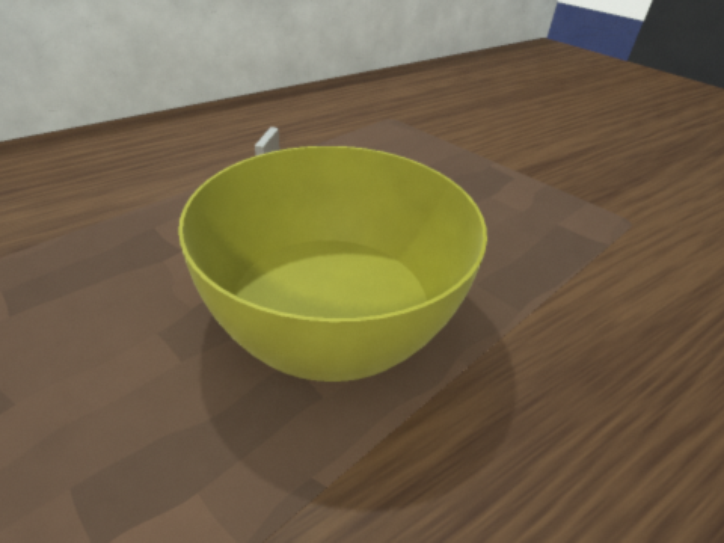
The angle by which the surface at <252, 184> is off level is 82°.
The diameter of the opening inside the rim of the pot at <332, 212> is 241 millimetres.
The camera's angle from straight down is 50°.
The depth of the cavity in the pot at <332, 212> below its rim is 98 millimetres.
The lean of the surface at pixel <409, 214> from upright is 17°.
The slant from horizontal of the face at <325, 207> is 70°.
